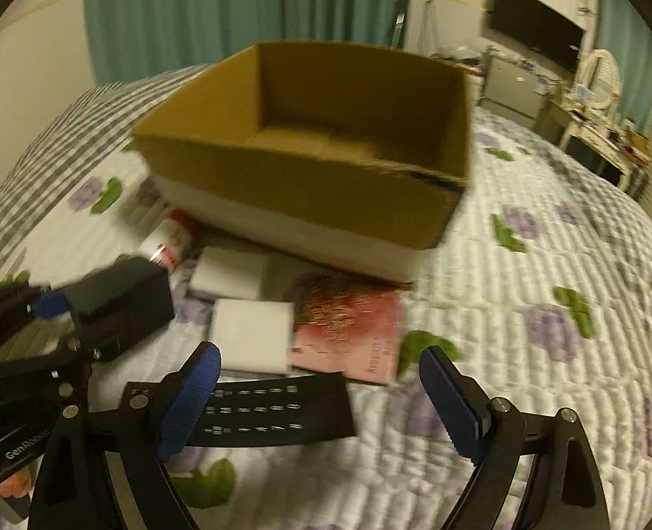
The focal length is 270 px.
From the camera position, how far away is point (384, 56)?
0.20 metres

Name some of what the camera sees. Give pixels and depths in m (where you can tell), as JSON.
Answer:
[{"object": "charger", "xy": [122, 301], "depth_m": 0.114}, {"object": "pink booklet", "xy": [352, 332], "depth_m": 0.172}, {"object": "black remote", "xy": [273, 409], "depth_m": 0.132}, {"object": "quilted bedspread", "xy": [542, 283], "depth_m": 0.161}, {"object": "box", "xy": [312, 150]}, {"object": "red cap", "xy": [180, 220], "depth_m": 0.197}]

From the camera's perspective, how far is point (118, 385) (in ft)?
0.44

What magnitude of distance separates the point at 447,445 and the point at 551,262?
6.71 inches

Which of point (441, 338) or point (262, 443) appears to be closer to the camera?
point (262, 443)

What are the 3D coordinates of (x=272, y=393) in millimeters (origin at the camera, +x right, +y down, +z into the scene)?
(-30, 71, 138)

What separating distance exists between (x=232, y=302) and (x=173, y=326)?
0.05 metres

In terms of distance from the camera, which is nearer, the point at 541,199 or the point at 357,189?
the point at 357,189

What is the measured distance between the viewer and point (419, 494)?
101 millimetres

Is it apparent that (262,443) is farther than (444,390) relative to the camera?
Yes

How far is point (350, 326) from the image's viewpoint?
0.572 ft

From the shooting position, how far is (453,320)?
0.17 meters

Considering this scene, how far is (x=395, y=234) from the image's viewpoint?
5.28 inches

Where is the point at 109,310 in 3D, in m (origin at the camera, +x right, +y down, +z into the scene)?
(-0.111, 0.023, 0.106)

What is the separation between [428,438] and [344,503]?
0.196 ft

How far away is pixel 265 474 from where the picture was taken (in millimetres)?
120

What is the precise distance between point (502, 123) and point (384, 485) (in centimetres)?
52.8

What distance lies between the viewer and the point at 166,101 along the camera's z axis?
0.16m
